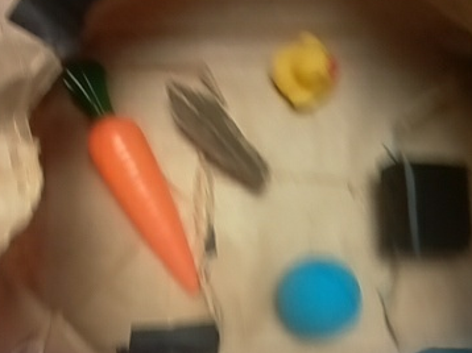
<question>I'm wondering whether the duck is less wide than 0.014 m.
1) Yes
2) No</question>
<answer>2)</answer>
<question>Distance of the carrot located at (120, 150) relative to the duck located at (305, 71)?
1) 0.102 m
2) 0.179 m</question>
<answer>1)</answer>
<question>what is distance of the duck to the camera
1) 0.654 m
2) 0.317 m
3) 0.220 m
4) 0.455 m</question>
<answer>3)</answer>
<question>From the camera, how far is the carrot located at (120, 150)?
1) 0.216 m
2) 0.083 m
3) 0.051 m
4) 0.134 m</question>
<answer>1)</answer>
